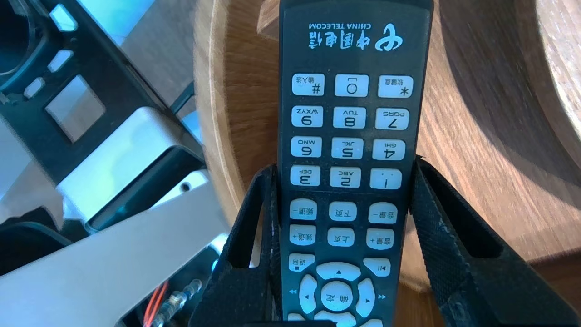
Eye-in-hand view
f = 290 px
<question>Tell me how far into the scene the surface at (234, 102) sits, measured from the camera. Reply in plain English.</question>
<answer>Looks like 6.6 inches.</answer>
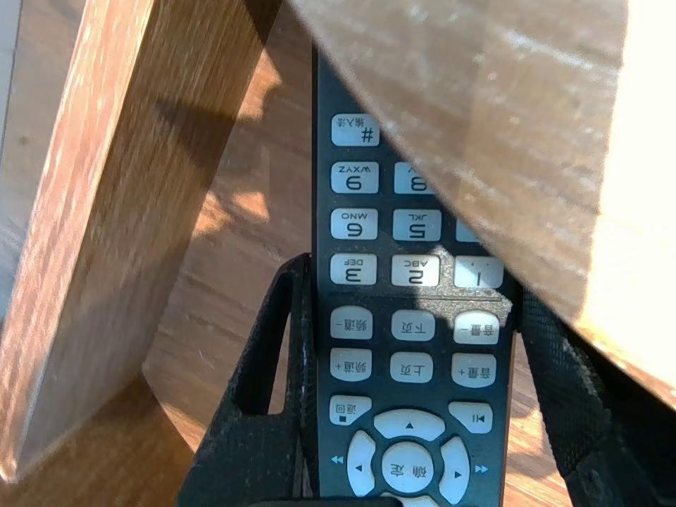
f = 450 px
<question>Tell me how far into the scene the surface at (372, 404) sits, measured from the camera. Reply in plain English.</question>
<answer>Looks like 4.0 inches.</answer>
